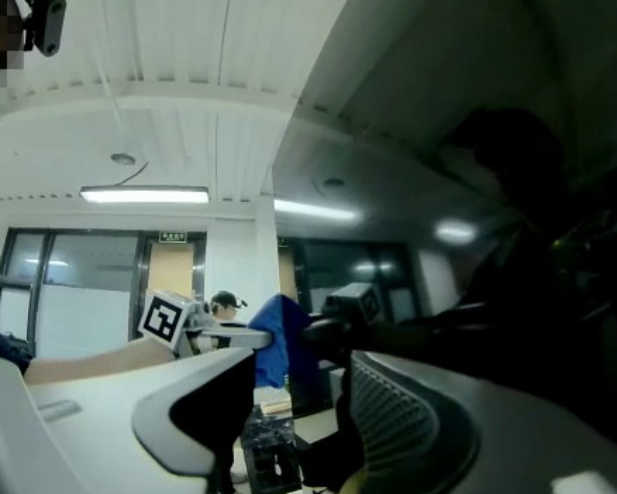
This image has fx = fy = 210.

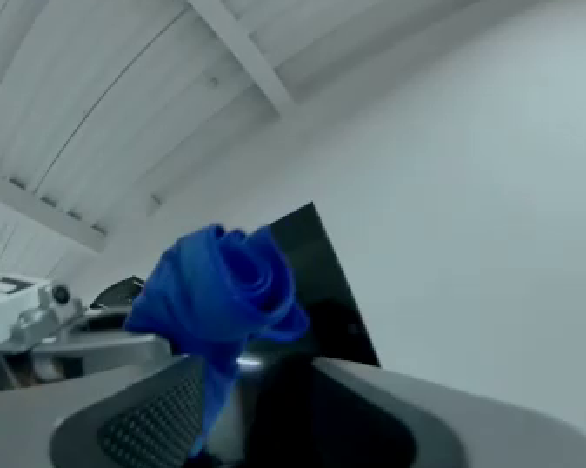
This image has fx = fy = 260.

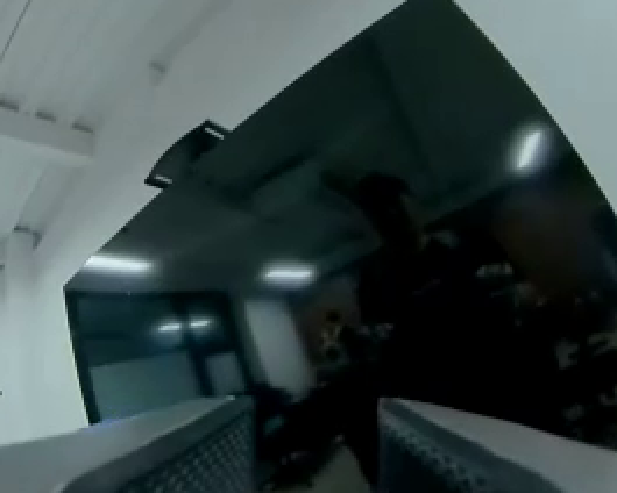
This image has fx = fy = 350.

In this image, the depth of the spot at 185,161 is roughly 3 ft.
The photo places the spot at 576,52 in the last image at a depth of 2 ft.
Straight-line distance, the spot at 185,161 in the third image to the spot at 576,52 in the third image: 3 ft.
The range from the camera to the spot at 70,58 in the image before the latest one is 3 ft.
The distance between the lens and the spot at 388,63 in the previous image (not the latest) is 4 ft.
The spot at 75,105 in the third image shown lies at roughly 6 ft from the camera.
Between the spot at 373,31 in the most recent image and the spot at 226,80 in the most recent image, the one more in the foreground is the spot at 373,31 in the most recent image.
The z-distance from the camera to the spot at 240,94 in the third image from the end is 4 ft.
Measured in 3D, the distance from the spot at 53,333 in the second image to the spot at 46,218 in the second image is 7 ft.
